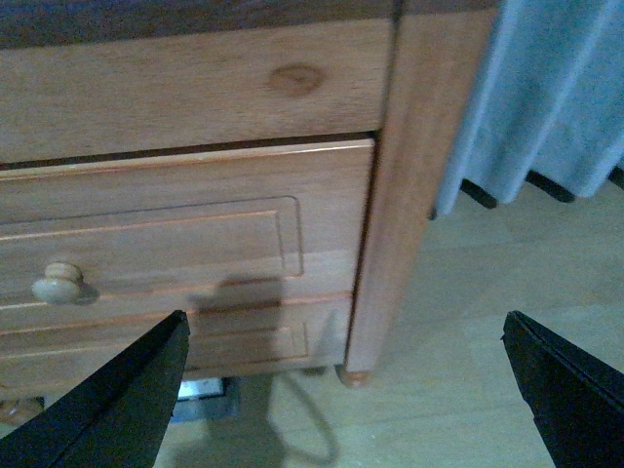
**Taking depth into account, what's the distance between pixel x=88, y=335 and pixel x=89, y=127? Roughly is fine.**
21 centimetres

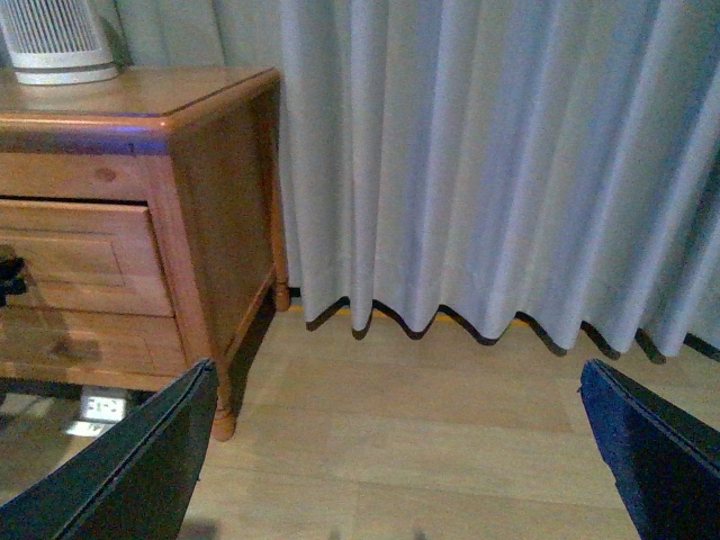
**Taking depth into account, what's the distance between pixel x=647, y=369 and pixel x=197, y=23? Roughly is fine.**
106 centimetres

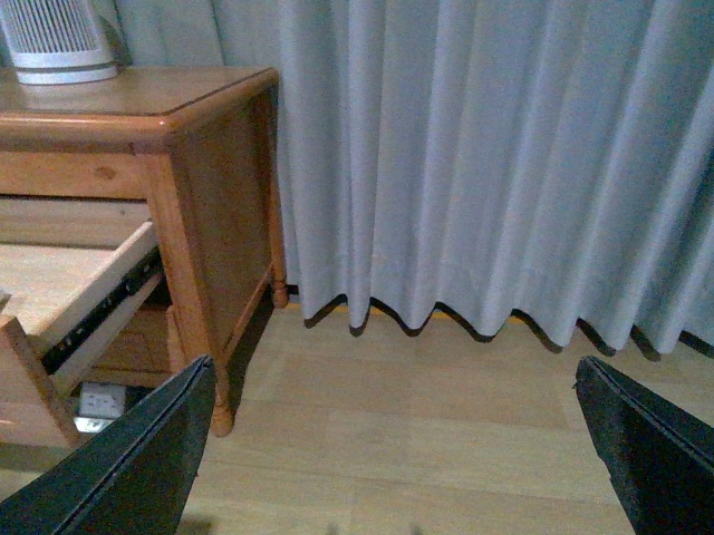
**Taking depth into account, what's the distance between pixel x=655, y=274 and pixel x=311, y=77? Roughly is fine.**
72 centimetres

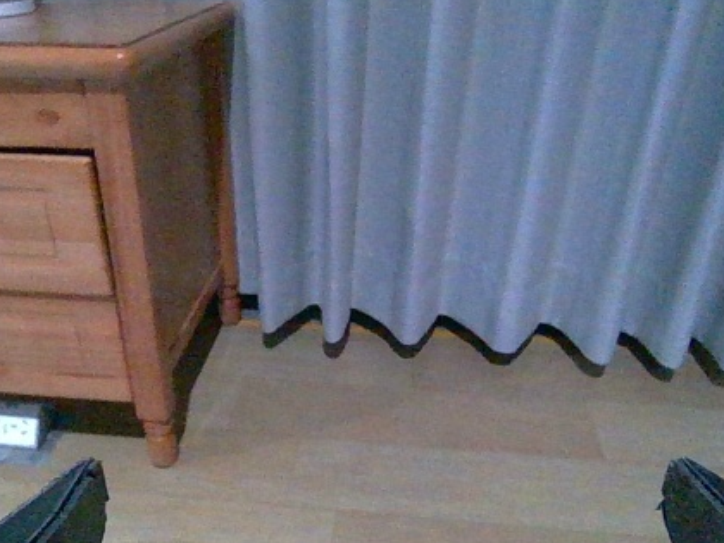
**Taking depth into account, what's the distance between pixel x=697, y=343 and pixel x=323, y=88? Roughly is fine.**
74 centimetres

